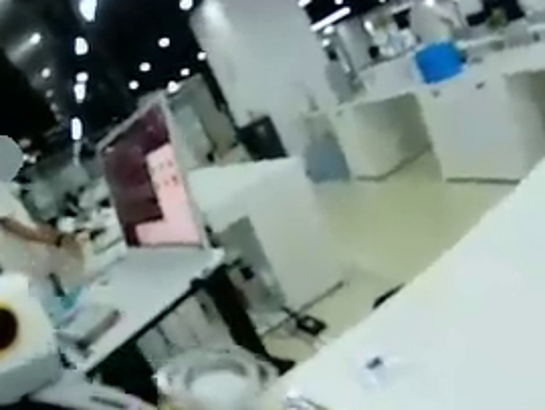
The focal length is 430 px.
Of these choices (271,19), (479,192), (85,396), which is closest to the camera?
(85,396)

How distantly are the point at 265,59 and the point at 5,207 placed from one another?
127.42 inches

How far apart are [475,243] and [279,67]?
4.115 metres

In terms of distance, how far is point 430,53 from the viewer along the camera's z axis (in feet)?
8.802

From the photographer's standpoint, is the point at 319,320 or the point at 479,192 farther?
the point at 479,192

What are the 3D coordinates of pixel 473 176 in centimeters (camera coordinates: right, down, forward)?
(140.9, -21.0, 272.0)

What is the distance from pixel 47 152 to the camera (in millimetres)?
4185

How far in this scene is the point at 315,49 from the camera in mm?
4614

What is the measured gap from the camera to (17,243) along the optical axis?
2007mm

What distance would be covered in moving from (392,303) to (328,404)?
0.216m

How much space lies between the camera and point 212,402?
0.089m

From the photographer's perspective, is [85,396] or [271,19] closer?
[85,396]

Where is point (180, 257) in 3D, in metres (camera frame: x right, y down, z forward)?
(-0.141, 0.080, 0.636)

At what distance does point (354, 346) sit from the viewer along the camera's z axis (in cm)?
57.6

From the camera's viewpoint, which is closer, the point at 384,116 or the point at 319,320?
the point at 319,320

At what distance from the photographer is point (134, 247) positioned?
2.615 ft

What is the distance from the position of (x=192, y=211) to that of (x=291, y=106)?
410.7cm

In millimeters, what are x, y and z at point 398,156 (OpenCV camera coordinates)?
(1161, -449, 3750)

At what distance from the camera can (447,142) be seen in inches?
109.95

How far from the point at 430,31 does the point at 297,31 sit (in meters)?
1.591

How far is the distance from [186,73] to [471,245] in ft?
17.312

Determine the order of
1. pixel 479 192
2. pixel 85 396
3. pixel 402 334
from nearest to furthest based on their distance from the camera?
pixel 85 396, pixel 402 334, pixel 479 192

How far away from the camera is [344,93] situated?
388.2 cm
